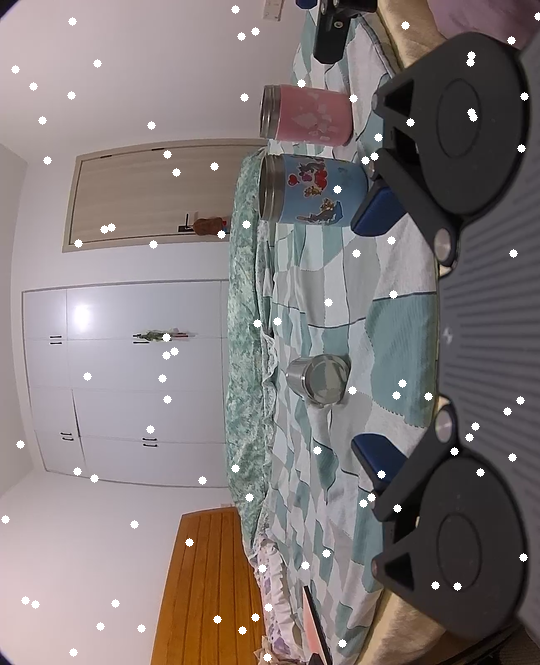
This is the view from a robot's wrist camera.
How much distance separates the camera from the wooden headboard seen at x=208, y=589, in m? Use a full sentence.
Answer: Along the camera's viewing axis, the wooden headboard seen at x=208, y=589 is 1.17 m out.
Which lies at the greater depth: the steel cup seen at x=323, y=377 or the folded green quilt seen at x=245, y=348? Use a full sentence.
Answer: Of the pair the steel cup seen at x=323, y=377 and the folded green quilt seen at x=245, y=348, the one farther out is the folded green quilt.
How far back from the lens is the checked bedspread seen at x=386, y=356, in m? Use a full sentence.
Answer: Measured from the camera, the checked bedspread seen at x=386, y=356 is 0.27 m away.
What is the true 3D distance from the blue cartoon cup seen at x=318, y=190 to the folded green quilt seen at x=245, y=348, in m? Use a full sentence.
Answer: From the blue cartoon cup seen at x=318, y=190 to the folded green quilt seen at x=245, y=348 it is 0.95 m.
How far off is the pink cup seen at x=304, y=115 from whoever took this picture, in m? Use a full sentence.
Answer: The camera depth at the pink cup seen at x=304, y=115 is 0.30 m.
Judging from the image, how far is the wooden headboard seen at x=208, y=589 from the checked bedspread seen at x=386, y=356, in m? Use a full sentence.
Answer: The wooden headboard seen at x=208, y=589 and the checked bedspread seen at x=386, y=356 sit about 1.64 m from each other.
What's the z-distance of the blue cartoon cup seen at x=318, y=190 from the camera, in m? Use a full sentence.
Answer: In this image, the depth of the blue cartoon cup seen at x=318, y=190 is roughly 0.29 m.
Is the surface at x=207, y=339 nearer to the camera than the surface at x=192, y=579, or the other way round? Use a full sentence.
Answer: Of the surface at x=192, y=579 and the surface at x=207, y=339, the camera is closer to the surface at x=192, y=579.
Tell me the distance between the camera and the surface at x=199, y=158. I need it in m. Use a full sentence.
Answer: The surface at x=199, y=158 sits 2.20 m from the camera.
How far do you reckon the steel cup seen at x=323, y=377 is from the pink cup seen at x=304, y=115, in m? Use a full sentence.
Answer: As the crow flies, the steel cup seen at x=323, y=377 to the pink cup seen at x=304, y=115 is 0.32 m.
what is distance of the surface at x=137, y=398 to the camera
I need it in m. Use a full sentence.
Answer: The distance from the camera to the surface at x=137, y=398 is 2.28 m.
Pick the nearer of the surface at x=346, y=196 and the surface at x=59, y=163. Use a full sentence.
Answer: Comparing the surface at x=346, y=196 and the surface at x=59, y=163, the smaller distance from the camera belongs to the surface at x=346, y=196.
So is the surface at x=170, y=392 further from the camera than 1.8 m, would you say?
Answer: yep
